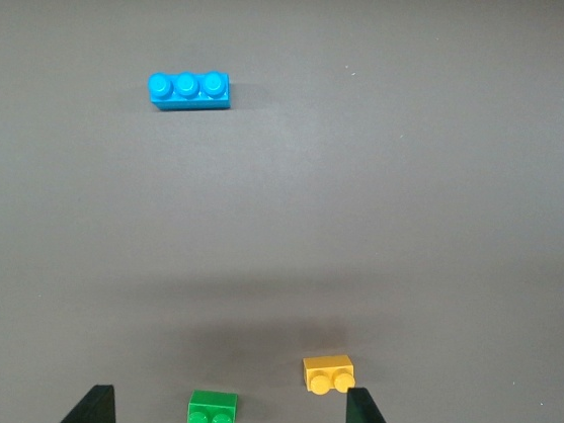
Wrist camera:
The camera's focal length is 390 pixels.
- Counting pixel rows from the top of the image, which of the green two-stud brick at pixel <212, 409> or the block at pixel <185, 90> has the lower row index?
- The block.
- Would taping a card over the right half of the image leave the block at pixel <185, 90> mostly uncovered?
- Yes.
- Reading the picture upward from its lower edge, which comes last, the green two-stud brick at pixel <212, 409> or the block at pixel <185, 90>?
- The block.
